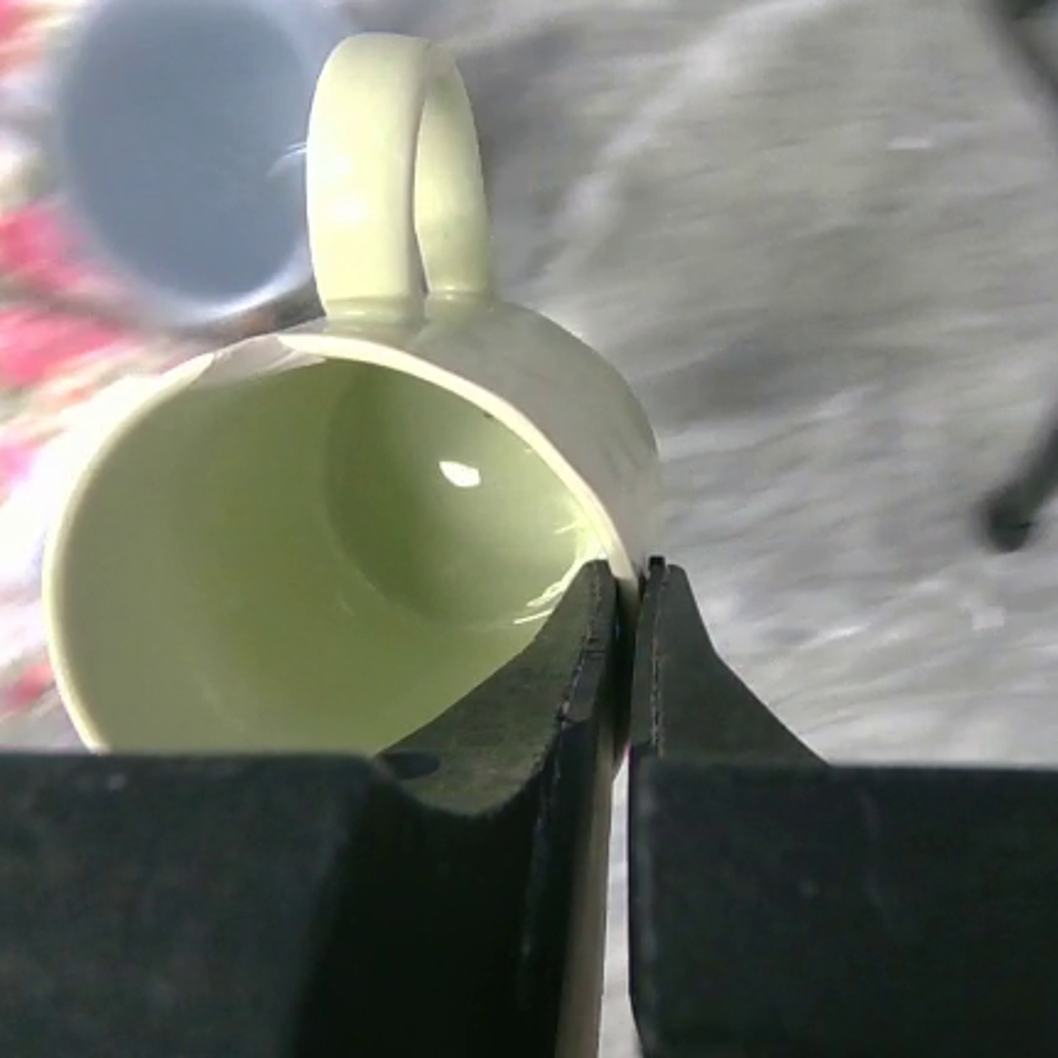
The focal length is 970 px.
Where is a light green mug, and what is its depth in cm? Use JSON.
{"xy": [315, 536], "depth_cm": 18.2}
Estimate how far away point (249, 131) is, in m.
0.263
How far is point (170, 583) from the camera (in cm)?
15.4
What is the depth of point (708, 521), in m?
0.320
